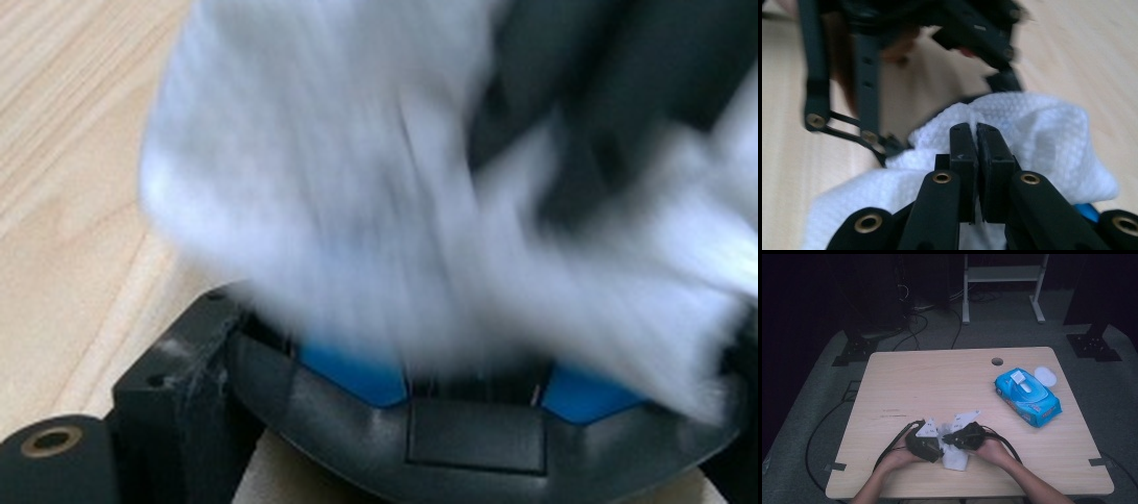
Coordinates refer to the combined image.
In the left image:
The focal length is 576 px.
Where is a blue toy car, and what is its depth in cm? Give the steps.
Position in the image: (354, 373)
Opposite edges: (234, 395), (690, 468)
Size in the image = √((690 − 234)² + (468 − 395)²) = 462 px
Physical size ≈ 5.4 cm
Distance = focal length × physical size / size in the image = 576 × 5.4 / 462 = 6.7 cm
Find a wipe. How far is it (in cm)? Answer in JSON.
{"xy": [379, 199], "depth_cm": 7.3}
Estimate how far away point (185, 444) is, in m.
0.064
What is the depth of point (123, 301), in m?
0.120
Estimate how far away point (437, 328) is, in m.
0.073
